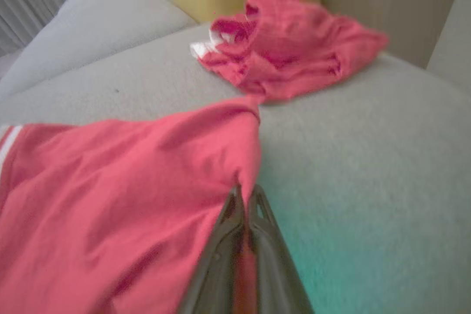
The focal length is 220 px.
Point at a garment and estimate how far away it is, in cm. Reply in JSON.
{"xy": [284, 49], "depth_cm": 19.1}
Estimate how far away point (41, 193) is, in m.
0.136
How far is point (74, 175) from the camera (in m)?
0.144
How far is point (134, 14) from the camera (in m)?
0.564
